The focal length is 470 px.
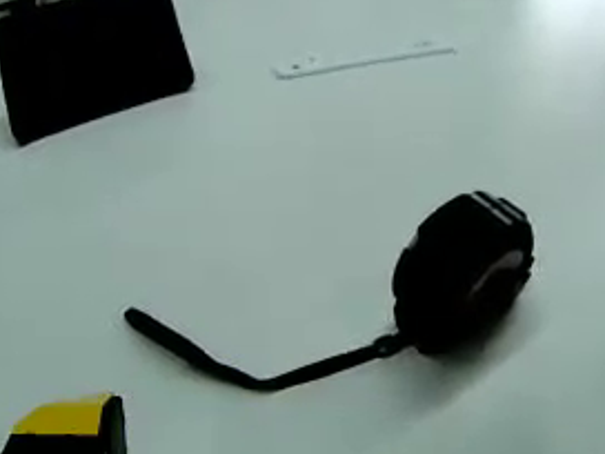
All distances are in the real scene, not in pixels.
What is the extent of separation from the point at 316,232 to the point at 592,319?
0.205 m

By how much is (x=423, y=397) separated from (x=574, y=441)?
90 millimetres

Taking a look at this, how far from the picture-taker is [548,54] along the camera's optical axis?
0.658 metres

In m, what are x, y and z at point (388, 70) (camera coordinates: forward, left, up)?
(0.575, -0.105, 0.201)

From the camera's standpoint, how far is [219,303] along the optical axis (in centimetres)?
30.0

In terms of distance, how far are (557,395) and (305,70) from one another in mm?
471

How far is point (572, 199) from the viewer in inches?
14.48

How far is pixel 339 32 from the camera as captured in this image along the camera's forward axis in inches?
27.14

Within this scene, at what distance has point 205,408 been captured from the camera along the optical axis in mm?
245

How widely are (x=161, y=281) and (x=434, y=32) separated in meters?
0.616

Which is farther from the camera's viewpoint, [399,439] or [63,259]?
[63,259]

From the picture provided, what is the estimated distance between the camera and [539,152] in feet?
1.402

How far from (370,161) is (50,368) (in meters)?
0.311

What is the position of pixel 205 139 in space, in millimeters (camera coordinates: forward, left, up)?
(445, 95, 81)

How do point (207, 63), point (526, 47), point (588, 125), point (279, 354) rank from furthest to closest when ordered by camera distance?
1. point (526, 47)
2. point (207, 63)
3. point (588, 125)
4. point (279, 354)

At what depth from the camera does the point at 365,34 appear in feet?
2.237

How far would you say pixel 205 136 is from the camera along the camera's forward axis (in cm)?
44.7

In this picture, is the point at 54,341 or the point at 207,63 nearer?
the point at 54,341

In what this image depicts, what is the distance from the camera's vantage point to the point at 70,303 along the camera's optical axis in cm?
29.5

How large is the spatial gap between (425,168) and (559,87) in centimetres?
31.4

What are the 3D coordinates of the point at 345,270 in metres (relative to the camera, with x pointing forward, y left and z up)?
(0.318, -0.029, -0.029)

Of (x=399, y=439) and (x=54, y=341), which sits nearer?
(x=399, y=439)

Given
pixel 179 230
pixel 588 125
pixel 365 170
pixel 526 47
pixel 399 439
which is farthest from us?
pixel 526 47
